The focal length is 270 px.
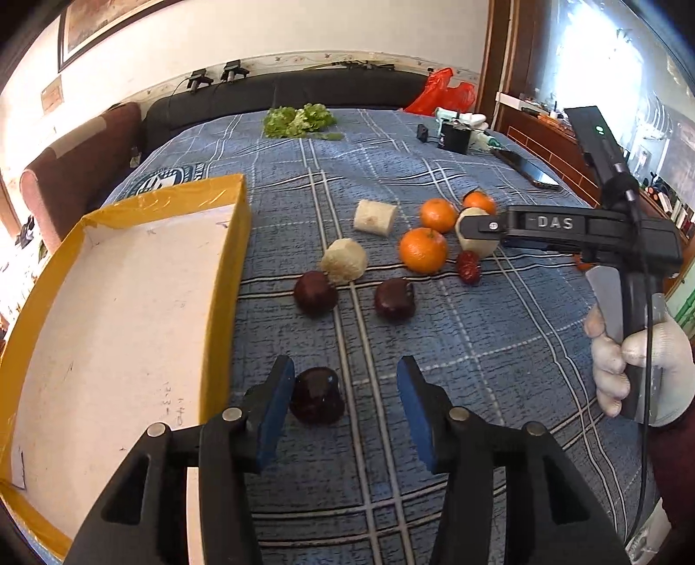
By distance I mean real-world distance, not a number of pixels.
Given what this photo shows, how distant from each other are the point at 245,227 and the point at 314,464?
18.1 centimetres

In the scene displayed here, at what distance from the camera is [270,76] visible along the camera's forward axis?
1.063m

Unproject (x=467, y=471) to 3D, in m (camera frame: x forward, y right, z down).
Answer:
(0.050, 0.030, 0.045)

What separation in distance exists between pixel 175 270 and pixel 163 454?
7.02 inches

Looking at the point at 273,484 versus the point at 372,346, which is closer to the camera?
the point at 273,484

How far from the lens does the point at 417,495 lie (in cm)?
9.9

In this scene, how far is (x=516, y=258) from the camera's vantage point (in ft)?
0.729

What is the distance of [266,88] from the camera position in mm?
1066

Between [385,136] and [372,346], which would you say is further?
[385,136]

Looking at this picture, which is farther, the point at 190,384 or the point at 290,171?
the point at 290,171

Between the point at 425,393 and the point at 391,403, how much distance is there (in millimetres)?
54

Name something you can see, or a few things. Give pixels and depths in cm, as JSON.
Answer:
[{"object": "yellow box", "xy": [130, 304], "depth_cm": 16.3}, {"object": "dark fruit", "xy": [316, 396], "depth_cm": 11.4}]

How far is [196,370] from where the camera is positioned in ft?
0.447

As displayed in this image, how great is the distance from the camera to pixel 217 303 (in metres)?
0.126

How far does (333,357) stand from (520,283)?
17.3cm

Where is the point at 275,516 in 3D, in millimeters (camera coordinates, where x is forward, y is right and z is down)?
(90, -34, 106)

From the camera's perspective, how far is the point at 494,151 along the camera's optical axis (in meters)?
0.423

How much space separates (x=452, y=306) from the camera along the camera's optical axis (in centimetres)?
18.1
